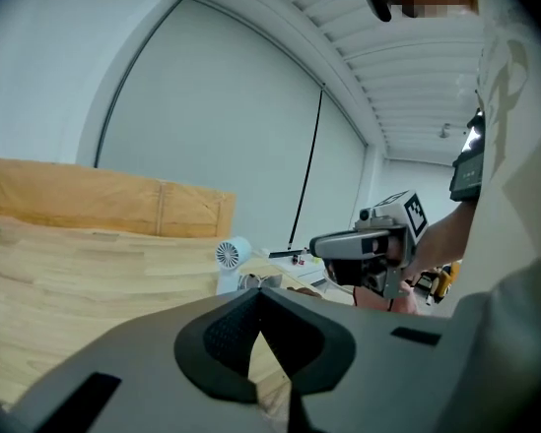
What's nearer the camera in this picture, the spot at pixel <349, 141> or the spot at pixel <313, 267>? The spot at pixel <313, 267>.
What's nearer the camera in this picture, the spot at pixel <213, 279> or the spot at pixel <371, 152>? The spot at pixel <213, 279>.
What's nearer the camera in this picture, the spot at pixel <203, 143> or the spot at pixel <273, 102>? The spot at pixel <203, 143>.
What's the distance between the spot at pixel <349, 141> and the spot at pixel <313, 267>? 201.5 cm.
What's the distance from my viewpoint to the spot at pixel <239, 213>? 117.6 cm.
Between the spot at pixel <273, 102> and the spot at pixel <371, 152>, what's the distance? 254.4 cm.
